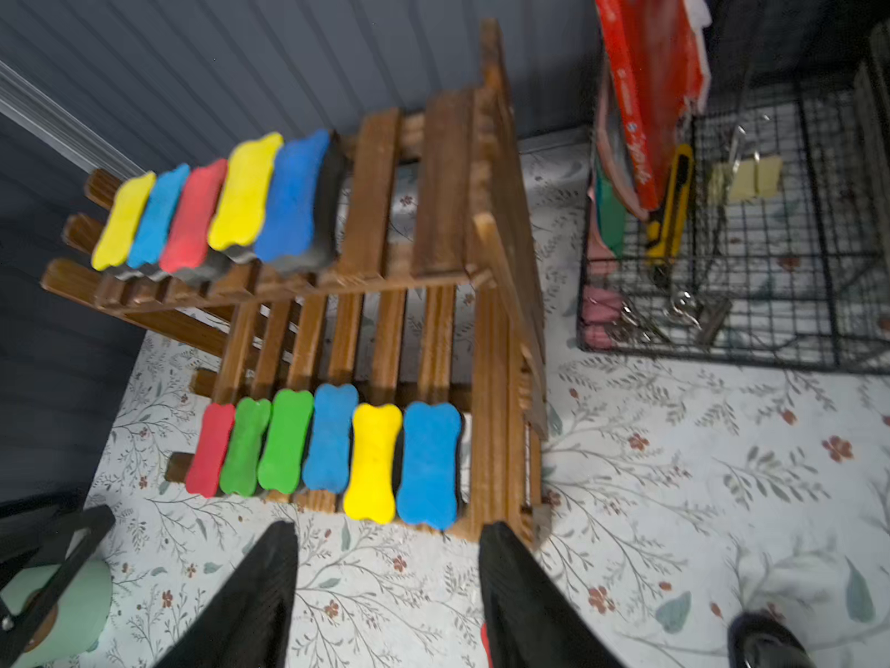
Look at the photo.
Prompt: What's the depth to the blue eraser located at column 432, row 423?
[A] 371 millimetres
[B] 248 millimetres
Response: B

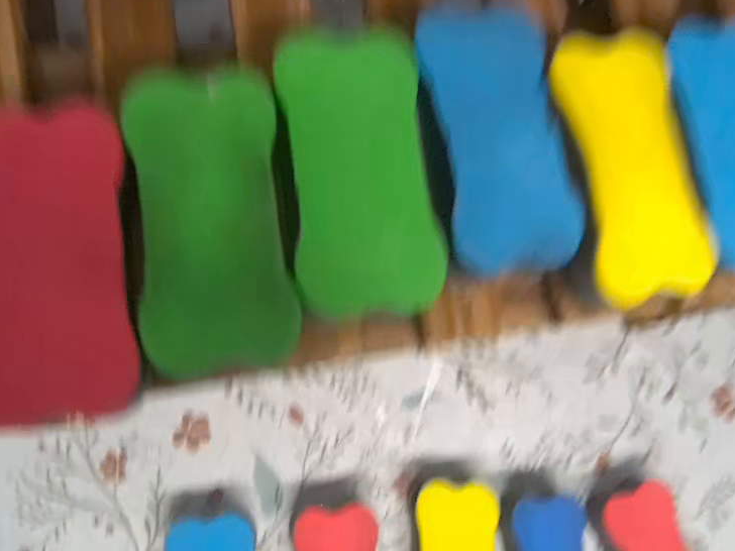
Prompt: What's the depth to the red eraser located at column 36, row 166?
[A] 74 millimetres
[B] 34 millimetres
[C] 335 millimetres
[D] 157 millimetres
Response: D

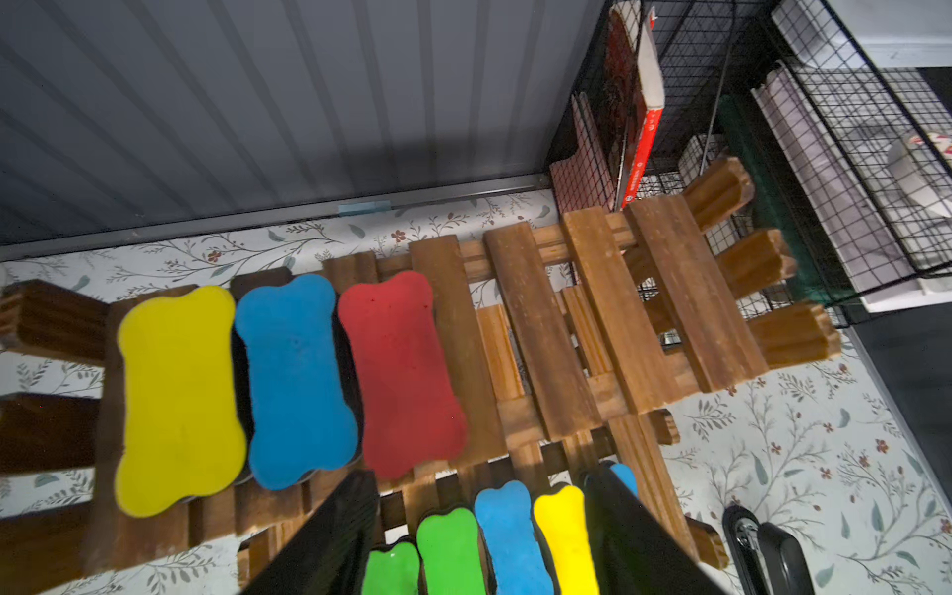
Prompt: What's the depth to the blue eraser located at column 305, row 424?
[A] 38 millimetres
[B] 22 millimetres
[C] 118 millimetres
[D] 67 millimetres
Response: C

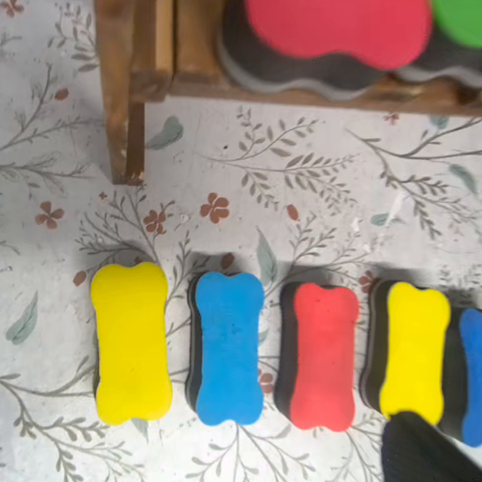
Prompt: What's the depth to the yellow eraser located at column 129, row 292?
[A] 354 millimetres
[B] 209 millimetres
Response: B

